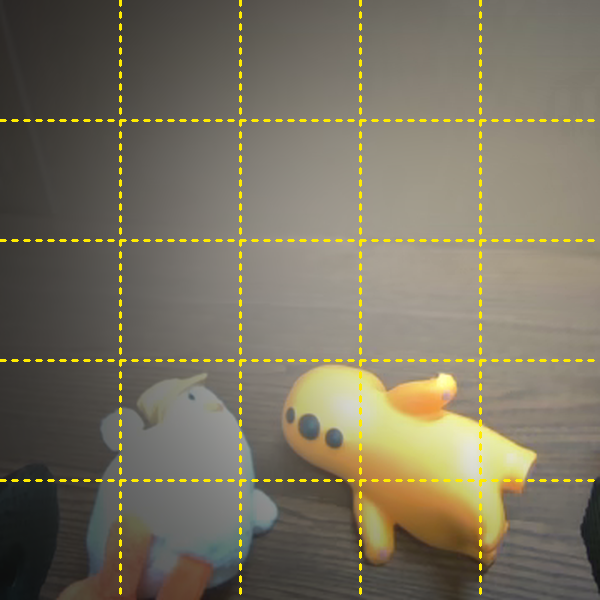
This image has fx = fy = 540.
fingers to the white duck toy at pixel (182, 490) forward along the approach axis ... 10cm
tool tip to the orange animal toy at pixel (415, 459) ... 18cm
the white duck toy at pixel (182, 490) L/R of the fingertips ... left
